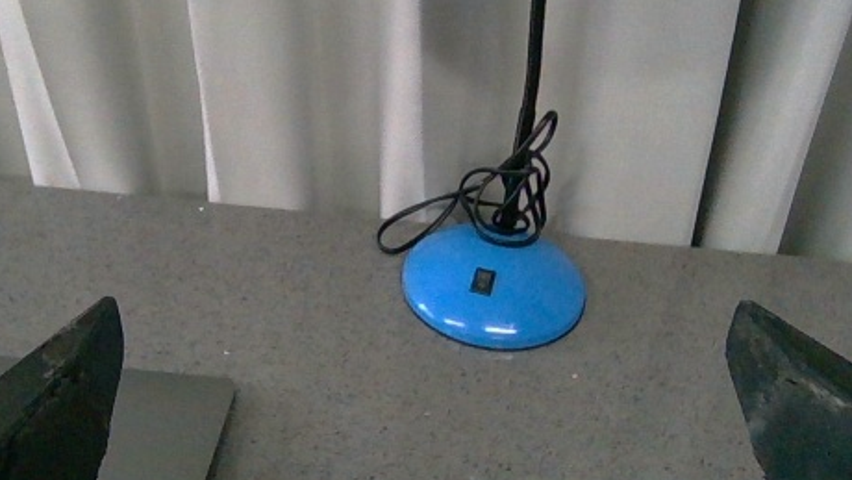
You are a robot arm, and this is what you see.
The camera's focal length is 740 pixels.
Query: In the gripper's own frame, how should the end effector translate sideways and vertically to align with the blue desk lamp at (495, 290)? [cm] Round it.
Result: right 9 cm, down 28 cm
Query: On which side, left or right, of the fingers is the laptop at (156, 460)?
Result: left
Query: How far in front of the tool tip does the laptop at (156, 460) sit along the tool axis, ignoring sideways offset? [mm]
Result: around 198 mm
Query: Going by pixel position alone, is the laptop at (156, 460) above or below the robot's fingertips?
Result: below
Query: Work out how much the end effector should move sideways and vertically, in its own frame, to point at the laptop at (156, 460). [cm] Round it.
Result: left 12 cm, down 29 cm
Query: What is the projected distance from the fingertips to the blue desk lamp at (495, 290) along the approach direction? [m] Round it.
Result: around 0.33 m
